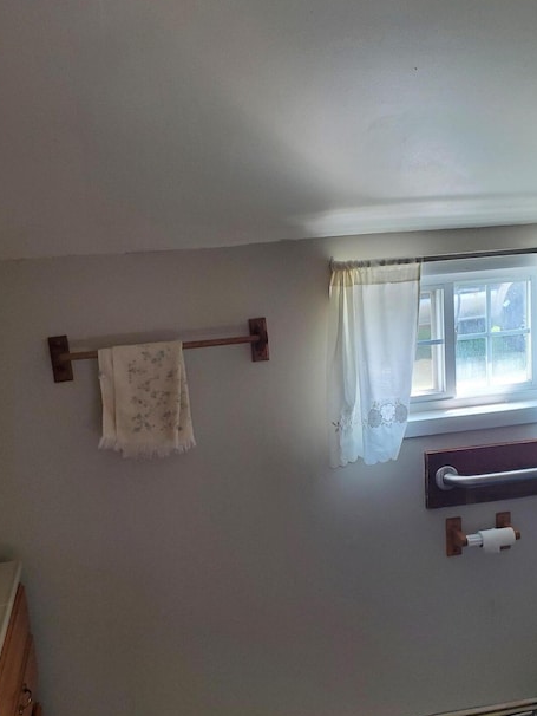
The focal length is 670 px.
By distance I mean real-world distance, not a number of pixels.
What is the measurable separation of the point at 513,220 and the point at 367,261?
1.64ft

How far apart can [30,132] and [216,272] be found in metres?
0.65

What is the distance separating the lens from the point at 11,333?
1.83 metres

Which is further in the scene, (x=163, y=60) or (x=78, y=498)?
(x=78, y=498)

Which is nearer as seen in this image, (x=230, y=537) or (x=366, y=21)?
(x=366, y=21)

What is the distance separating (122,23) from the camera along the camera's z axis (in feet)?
3.90

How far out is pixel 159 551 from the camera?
1.96m

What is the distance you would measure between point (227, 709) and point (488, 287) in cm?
156

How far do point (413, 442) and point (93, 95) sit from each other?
1324 mm

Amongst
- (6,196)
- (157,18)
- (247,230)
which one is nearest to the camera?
(157,18)

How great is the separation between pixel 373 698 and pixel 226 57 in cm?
193

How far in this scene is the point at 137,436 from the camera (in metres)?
1.85

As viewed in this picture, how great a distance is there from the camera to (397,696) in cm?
215

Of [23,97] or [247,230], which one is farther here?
[247,230]

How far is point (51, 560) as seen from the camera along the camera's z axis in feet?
6.26

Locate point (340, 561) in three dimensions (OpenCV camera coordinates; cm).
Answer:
(23, 64, 207)

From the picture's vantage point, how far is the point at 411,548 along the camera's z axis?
210cm

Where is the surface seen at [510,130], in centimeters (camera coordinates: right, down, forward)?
(58, -54, 158)

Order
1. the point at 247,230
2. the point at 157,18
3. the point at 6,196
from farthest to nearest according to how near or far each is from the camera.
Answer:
1. the point at 247,230
2. the point at 6,196
3. the point at 157,18

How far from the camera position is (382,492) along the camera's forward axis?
2.07m

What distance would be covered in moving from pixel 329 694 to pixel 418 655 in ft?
1.04

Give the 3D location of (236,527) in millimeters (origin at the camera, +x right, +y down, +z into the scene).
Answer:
(-94, 509, 1997)

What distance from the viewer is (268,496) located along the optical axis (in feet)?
6.57
